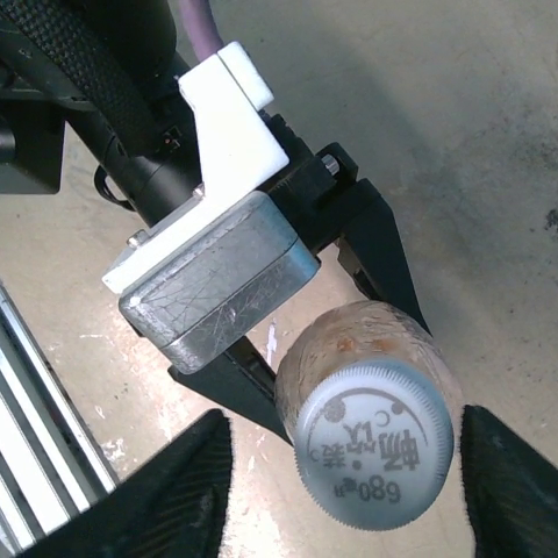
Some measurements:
How far does the white cap located at column 374, row 429 sit from the gripper fingertips? Report lengths in mm.
8mm.
